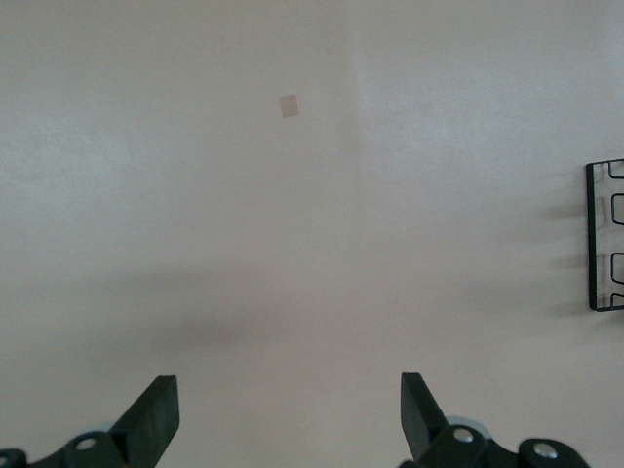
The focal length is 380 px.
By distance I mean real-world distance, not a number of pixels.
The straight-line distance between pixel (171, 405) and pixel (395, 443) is 559 millimetres.
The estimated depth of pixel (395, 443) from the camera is 602 millimetres.
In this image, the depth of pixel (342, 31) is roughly 524 millimetres.
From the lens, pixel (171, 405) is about 145 millimetres away.
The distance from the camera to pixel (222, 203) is 551 millimetres.
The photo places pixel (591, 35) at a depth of 529 millimetres.
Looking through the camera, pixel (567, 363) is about 589 millimetres away.
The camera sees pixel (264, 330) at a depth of 576 millimetres.
